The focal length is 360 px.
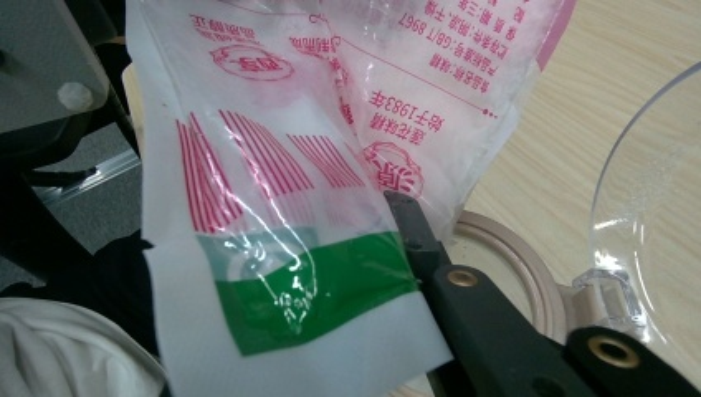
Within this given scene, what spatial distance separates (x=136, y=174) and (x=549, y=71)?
138.6cm

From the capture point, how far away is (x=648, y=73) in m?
0.281

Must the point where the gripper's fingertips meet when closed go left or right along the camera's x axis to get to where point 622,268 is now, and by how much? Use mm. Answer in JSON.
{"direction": "right", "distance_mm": 149}

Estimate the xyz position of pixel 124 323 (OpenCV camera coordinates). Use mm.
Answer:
(-210, 117, 332)

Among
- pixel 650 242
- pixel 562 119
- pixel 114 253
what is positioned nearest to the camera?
pixel 650 242

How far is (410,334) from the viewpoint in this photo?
67 mm

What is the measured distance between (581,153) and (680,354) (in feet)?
0.436

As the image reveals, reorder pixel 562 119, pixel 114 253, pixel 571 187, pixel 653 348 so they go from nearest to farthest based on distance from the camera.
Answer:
1. pixel 653 348
2. pixel 571 187
3. pixel 562 119
4. pixel 114 253

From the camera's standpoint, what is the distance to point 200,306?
0.062 metres

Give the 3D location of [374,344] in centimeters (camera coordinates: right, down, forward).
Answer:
(0.4, 2.7, 6.5)

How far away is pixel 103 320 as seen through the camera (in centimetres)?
30.3

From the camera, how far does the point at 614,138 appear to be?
255 millimetres

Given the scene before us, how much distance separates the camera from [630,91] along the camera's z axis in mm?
275

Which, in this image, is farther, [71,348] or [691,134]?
[71,348]

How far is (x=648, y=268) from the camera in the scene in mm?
204

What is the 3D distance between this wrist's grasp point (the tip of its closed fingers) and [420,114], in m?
0.044

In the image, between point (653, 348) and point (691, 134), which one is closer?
point (653, 348)

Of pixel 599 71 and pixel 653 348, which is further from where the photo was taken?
pixel 599 71

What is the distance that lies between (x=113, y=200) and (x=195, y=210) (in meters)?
1.434

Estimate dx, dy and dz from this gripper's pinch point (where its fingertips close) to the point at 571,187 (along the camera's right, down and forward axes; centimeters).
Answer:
(14.0, -1.4, 12.8)

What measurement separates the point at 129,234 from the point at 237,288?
1.307 metres

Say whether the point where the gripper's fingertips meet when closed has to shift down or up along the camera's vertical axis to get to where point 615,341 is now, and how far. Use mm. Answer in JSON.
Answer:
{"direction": "down", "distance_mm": 17}

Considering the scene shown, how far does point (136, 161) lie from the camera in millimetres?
1349

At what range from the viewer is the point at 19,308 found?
28.8 centimetres

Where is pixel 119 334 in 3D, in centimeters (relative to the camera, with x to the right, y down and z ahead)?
(-19.4, 11.6, 30.1)
